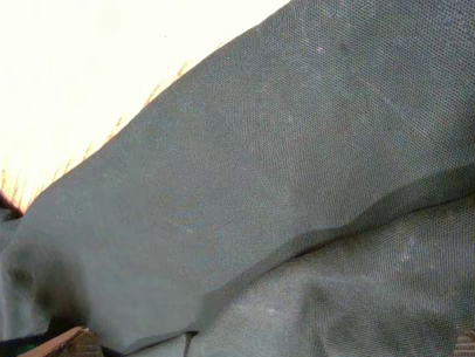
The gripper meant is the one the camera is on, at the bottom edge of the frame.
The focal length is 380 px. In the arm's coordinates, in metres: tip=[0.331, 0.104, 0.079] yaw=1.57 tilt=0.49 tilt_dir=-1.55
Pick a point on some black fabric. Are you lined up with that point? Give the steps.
Black fabric: pixel (317, 218)
Where the gripper would land: (372, 213)
Error right in the picture ≈ -0.026 m
Error up in the picture ≈ -0.009 m
Picture right, in the arm's axes = (cos(yaw), sin(yaw)) = (cos(1.57), sin(1.57)) = (0.001, 1.000)
Picture up, in the arm's axes = (-sin(yaw), cos(yaw)) = (-1.000, 0.001)
Move = error right × picture right + error up × picture up = -0.026 × (0.001, 1.000) + (-0.009) × (-1.000, 0.001) = (0.009, -0.026) m
Target = tip + move = (0.331, 0.104) + (0.009, -0.026) = (0.340, 0.078) m
Length of the move = √(0.009² + (-0.026)²) = 0.028 m
Lined up (within 0.02 m)? 0.028 ≥ 0.02, so no
